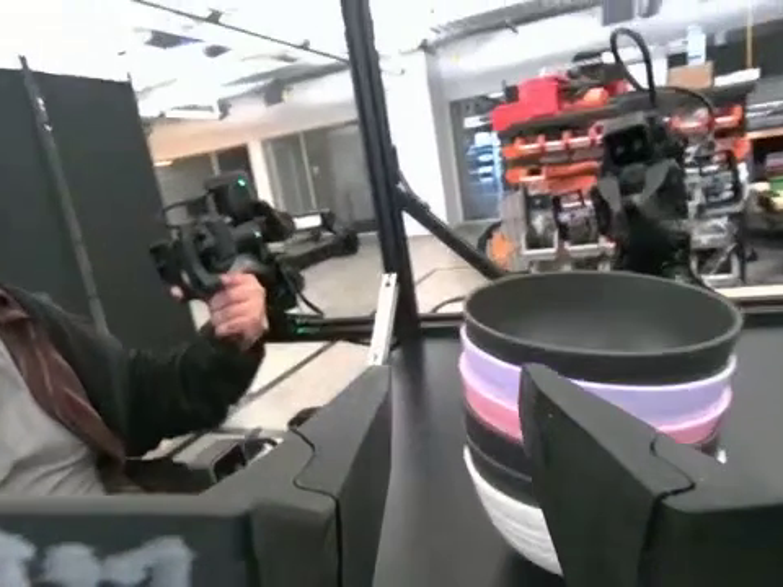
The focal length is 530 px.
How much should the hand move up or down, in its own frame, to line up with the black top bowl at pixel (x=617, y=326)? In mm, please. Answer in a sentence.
The gripper should go 85 mm down.
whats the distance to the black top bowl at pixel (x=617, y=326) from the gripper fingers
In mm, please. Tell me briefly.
roughly 272 mm
